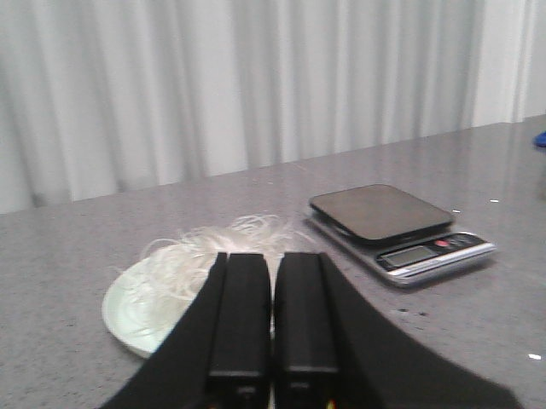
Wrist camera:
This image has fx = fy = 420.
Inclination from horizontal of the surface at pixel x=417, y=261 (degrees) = 7
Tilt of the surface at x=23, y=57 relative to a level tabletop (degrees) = 84
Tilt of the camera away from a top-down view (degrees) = 68
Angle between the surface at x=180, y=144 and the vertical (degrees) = 2
